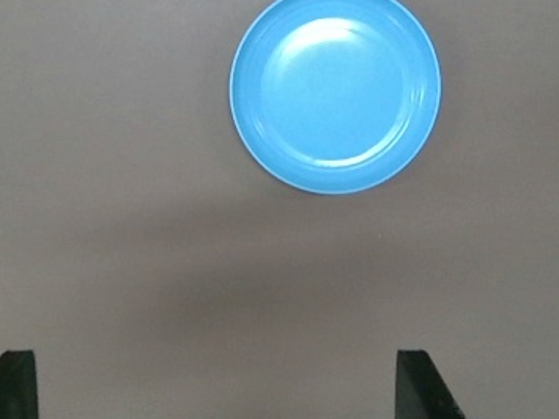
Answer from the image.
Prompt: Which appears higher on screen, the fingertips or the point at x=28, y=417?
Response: the fingertips

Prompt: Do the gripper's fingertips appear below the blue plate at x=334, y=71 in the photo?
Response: yes

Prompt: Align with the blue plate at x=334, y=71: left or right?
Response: right

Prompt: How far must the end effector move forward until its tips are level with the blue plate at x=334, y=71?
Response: 43.0 cm

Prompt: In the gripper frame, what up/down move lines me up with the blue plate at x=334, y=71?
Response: 8.4 cm up

